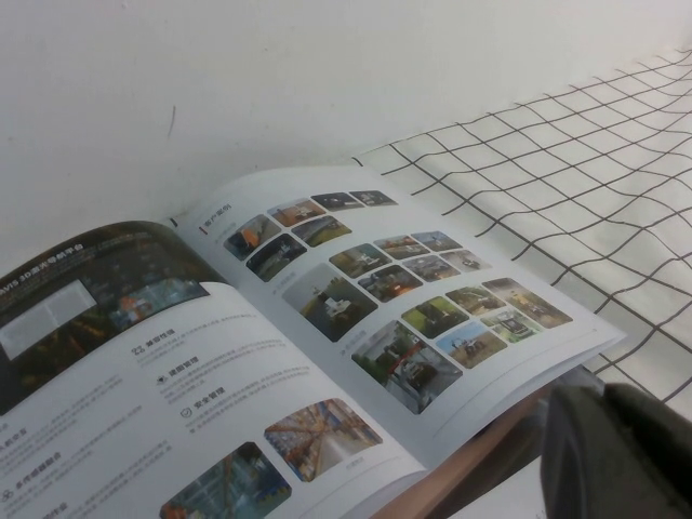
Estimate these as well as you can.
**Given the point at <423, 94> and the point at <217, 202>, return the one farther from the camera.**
the point at <423, 94>

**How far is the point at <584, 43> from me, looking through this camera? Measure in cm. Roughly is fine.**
about 79 cm

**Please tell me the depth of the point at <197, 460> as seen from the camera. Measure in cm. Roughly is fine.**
about 36 cm

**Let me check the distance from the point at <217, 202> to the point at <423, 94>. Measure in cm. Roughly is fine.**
about 25 cm

